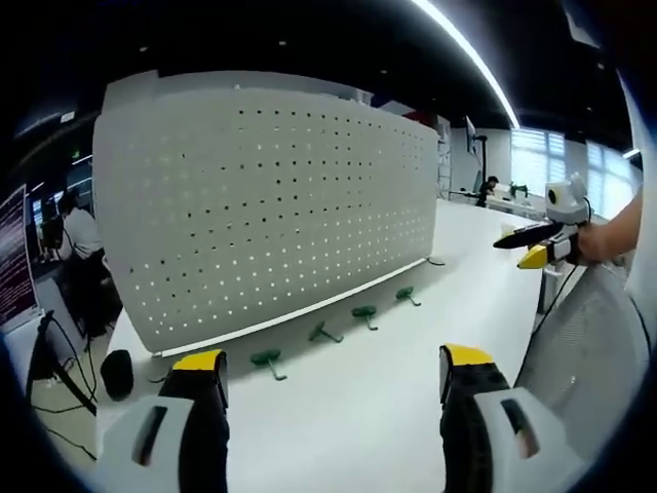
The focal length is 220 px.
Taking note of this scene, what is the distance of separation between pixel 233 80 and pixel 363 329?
307.6cm

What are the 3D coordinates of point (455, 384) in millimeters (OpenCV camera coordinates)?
(48, 51, 62)

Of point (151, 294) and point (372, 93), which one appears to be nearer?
point (151, 294)

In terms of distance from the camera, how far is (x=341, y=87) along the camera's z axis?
2746 mm

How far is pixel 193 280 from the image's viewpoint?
10.08 inches

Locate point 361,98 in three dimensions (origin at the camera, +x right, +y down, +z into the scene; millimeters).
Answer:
(422, -2122, 2462)

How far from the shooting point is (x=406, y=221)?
0.486m

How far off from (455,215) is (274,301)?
4.187 feet

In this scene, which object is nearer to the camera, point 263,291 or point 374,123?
point 263,291

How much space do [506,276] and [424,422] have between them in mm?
490

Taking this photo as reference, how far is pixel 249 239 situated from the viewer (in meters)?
0.294

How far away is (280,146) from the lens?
276 mm

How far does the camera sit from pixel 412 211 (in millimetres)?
490

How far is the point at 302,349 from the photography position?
11.76 inches

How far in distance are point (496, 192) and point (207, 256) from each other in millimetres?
4173

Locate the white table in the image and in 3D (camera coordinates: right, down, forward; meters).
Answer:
(390, 411), at (0.068, 0.184, 0.193)

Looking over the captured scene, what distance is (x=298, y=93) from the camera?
0.260 m

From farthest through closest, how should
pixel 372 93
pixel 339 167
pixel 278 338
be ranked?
pixel 372 93 > pixel 339 167 > pixel 278 338
